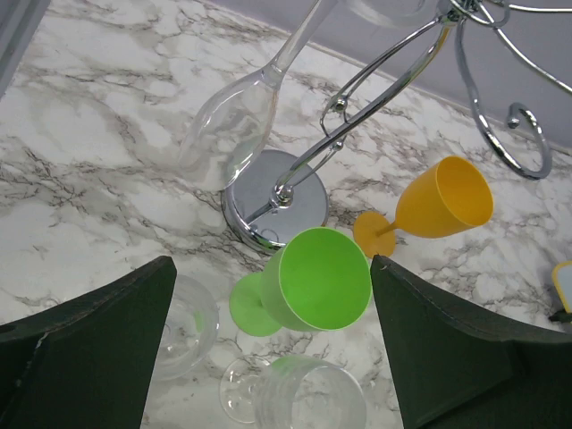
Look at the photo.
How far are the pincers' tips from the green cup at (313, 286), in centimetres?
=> About 20.4 centimetres
